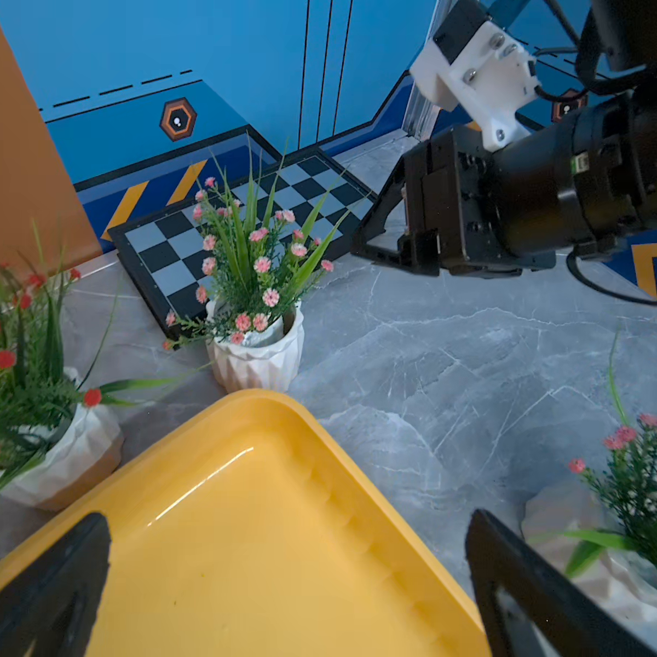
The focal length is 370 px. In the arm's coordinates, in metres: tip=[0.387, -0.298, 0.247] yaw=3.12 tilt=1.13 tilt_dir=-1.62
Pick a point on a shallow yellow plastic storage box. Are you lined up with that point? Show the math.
Shallow yellow plastic storage box: pixel (266, 555)
Going straight down, the gripper lands at: (268, 593)
Gap right in the image ≈ -0.003 m
Gap up in the image ≈ 0.023 m
Image right, in the arm's axes = (cos(yaw), sin(yaw)) = (cos(3.12), sin(3.12)) = (-1.000, 0.022)
Image up, in the arm's axes = (-sin(yaw), cos(yaw)) = (-0.022, -1.000)
Move = gap right · image right + gap up · image up = -0.003 · (-1.000, 0.022) + 0.023 · (-0.022, -1.000) = (0.002, -0.023) m
Target = tip + move = (0.387, -0.298) + (0.002, -0.023) = (0.389, -0.321) m
Distance to move = √(0.002² + (-0.023)²) = 0.023 m
Lined up (within 0.02 m)? 0.023 ≥ 0.02, so no
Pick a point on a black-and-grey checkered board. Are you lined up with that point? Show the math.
Black-and-grey checkered board: pixel (156, 242)
Going straight down, the gripper lands at: (268, 593)
Gap right in the image ≈ -0.140 m
Gap up in the image ≈ 0.306 m
Image right, in the arm's axes = (cos(yaw), sin(yaw)) = (cos(3.12), sin(3.12)) = (-1.000, 0.022)
Image up, in the arm's axes = (-sin(yaw), cos(yaw)) = (-0.022, -1.000)
Move = gap right · image right + gap up · image up = -0.140 · (-1.000, 0.022) + 0.306 · (-0.022, -1.000) = (0.133, -0.309) m
Target = tip + move = (0.387, -0.298) + (0.133, -0.309) = (0.520, -0.607) m
Distance to move = √(0.133² + (-0.309)²) = 0.336 m
Lined up (within 0.02 m)? 0.336 ≥ 0.02, so no
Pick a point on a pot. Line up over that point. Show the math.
Pot: pixel (259, 363)
Going straight down, the gripper lands at: (268, 593)
Gap right in the image ≈ -0.015 m
Gap up in the image ≈ 0.147 m
Image right, in the arm's axes = (cos(yaw), sin(yaw)) = (cos(3.12), sin(3.12)) = (-1.000, 0.022)
Image up, in the arm's axes = (-sin(yaw), cos(yaw)) = (-0.022, -1.000)
Move = gap right · image right + gap up · image up = -0.015 · (-1.000, 0.022) + 0.147 · (-0.022, -1.000) = (0.012, -0.147) m
Target = tip + move = (0.387, -0.298) + (0.012, -0.147) = (0.399, -0.445) m
Distance to move = √(0.012² + (-0.147)²) = 0.147 m
Lined up before the move (within 0.02 m)? 0.147 ≥ 0.02, so no
